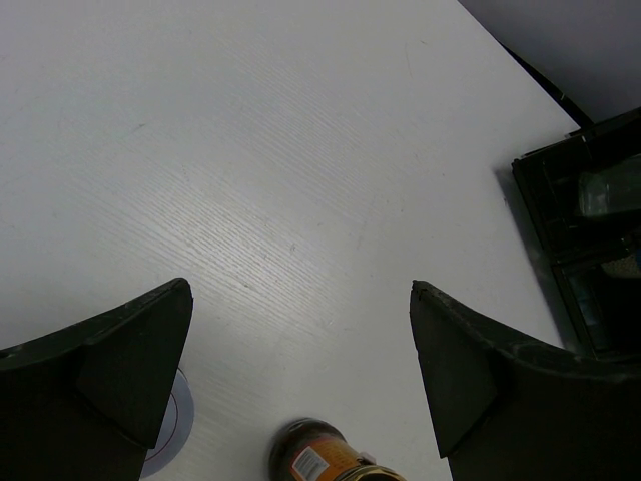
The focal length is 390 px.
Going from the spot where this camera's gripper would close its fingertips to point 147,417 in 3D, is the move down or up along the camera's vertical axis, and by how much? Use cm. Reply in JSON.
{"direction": "down", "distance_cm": 3.3}

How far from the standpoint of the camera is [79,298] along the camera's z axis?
0.900 ft

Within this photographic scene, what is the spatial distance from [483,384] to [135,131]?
0.301m

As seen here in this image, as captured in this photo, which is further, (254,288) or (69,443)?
(254,288)

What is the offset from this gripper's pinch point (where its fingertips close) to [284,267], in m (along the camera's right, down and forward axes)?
(-0.018, 0.002, 0.184)

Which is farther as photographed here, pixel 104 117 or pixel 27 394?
pixel 104 117

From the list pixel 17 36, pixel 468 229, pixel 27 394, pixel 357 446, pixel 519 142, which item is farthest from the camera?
pixel 519 142

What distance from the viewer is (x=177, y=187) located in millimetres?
308

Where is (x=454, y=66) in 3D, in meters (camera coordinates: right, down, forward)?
(0.157, -0.198, 0.434)

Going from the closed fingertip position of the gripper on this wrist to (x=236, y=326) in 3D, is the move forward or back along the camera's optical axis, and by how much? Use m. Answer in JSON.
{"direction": "forward", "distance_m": 0.163}

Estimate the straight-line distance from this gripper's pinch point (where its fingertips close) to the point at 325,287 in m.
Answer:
0.198

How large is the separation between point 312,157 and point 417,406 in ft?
0.820

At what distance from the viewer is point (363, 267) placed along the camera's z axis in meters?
0.362

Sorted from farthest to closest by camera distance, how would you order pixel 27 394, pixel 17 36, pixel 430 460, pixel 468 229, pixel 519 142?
1. pixel 519 142
2. pixel 468 229
3. pixel 430 460
4. pixel 17 36
5. pixel 27 394

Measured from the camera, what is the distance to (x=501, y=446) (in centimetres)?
7.7

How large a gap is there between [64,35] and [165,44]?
71 mm

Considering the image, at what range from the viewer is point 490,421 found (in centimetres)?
8.1

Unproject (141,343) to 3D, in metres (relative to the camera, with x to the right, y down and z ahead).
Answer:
(-0.047, 0.027, 0.107)

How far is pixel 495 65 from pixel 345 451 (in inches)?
17.50

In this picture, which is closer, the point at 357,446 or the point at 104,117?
the point at 104,117

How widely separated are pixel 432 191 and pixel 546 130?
0.666 ft

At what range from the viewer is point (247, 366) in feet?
1.025

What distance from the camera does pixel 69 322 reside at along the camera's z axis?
0.270 metres

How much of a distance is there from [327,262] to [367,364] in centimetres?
9.9

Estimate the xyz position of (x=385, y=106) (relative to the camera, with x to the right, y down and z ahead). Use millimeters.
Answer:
(72, -138, 392)

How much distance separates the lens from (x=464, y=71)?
0.438 m

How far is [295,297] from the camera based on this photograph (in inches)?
13.16
